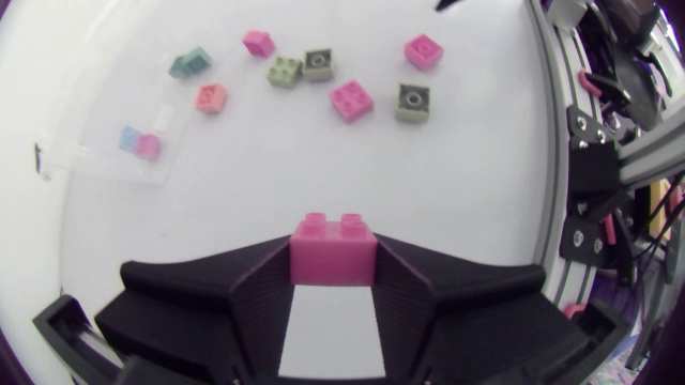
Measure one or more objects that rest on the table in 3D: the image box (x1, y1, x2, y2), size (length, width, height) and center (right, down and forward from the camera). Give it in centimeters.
1. teal toy brick: [396, 83, 430, 122], [3.4, 3.1, 2.2], [6.8, -8.2, 21.5] cm
2. teal toy brick: [303, 49, 334, 81], [3.6, 3.2, 2.2], [-2.3, -13.6, 23.7] cm
3. teal toy brick: [267, 57, 302, 89], [3.2, 3.2, 2.2], [-6.1, -13.0, 24.1] cm

